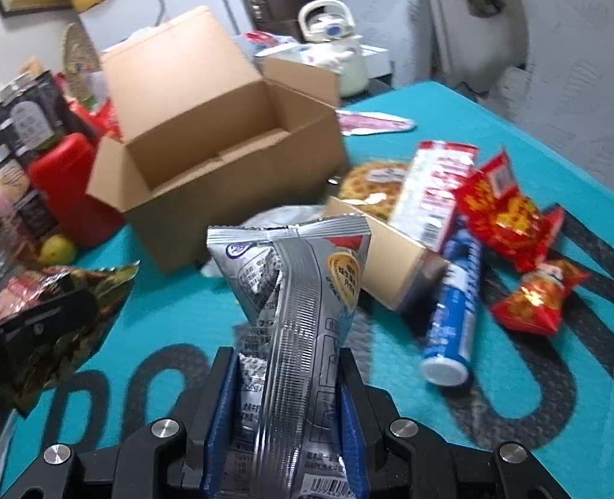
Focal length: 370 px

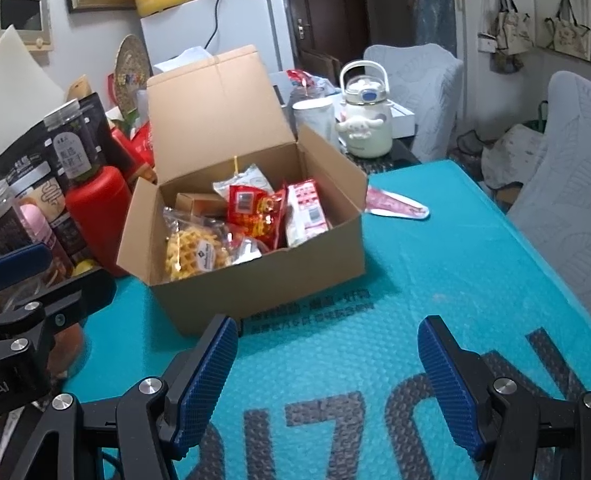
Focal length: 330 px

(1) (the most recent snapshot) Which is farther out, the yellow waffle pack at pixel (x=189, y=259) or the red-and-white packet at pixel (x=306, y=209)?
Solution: red-and-white packet
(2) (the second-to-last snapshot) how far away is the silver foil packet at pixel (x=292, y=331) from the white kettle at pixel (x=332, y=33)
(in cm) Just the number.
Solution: 61.0
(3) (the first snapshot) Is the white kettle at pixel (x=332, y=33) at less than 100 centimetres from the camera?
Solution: Yes
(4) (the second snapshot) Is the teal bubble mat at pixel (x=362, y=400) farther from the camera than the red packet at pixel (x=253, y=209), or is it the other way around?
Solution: red packet
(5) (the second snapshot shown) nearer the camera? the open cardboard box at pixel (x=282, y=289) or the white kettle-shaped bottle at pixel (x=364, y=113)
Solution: open cardboard box
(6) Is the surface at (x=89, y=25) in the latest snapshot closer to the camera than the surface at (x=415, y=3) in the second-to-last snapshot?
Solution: No
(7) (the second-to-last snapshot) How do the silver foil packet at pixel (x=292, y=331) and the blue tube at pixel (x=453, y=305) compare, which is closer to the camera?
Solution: silver foil packet
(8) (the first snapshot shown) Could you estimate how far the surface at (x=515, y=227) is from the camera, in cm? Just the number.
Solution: 23.1
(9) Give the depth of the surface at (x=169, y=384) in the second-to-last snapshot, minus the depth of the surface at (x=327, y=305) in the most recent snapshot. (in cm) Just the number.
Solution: -10.2
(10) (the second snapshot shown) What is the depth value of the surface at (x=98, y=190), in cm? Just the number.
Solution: 38.6
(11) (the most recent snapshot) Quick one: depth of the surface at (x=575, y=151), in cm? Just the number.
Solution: 45.0
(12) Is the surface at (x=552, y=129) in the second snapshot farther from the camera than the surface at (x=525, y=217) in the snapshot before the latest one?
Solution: Yes
